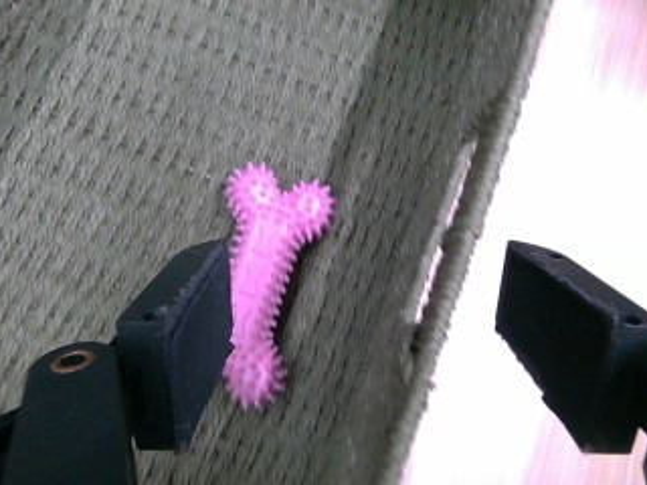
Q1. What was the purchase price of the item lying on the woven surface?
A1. The photo cannot show that.

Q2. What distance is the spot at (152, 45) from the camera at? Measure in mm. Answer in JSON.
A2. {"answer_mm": 259}

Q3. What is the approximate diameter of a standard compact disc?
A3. About 12 centimetres.

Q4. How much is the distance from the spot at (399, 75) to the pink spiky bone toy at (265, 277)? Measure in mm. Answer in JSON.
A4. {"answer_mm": 149}

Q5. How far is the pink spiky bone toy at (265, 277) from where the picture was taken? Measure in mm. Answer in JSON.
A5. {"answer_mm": 214}

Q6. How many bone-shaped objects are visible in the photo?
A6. One.

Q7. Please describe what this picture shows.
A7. A pink, spiky, bone-shaped toy lies on a grey-green woven surface beside a brightly lit area, with black gripper jaws visible on both sides.

